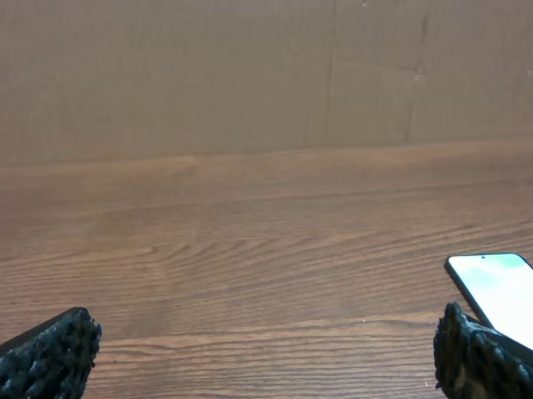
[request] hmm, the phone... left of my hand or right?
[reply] Right
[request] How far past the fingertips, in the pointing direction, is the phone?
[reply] 0.162 m
